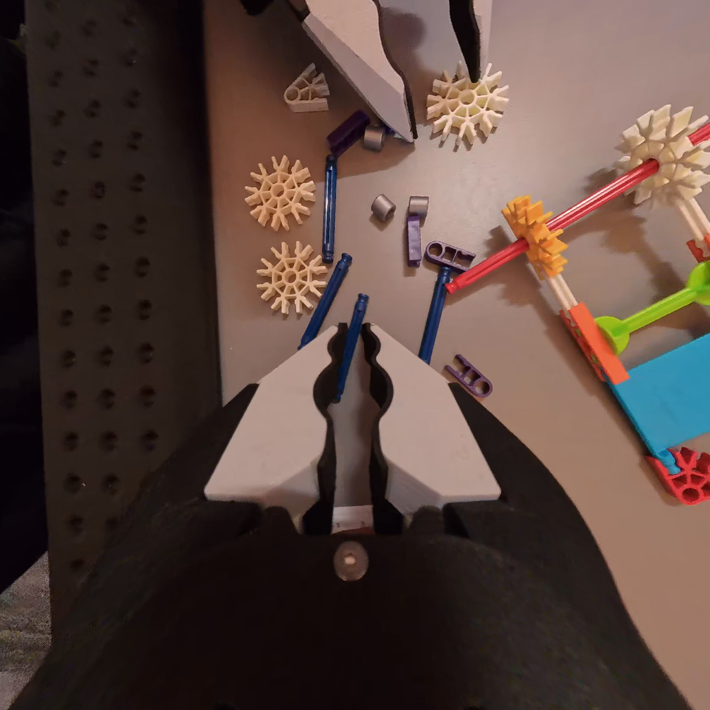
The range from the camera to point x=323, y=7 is 10.6 cm.
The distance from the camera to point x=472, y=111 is 14.9 cm.
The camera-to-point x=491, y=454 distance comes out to 7.2 cm.
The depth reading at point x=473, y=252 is 14.9 cm.
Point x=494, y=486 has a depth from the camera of 6.5 cm.
